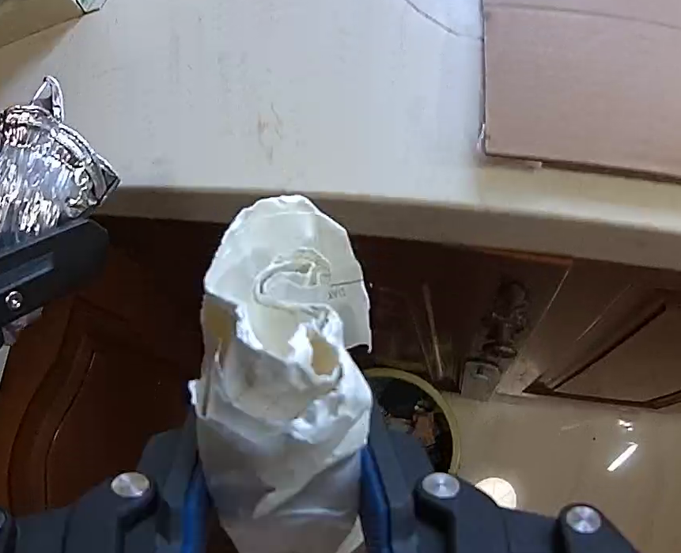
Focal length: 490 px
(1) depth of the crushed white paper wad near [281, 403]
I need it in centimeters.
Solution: 8.5 centimeters
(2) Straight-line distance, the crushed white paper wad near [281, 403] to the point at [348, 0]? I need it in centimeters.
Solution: 26.1 centimeters
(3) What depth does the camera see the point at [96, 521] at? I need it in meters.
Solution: 0.064 meters
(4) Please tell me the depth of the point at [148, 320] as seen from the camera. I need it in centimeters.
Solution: 47.1 centimeters
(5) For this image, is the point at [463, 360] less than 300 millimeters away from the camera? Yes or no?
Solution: no
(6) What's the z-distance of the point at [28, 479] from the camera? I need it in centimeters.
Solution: 31.2 centimeters
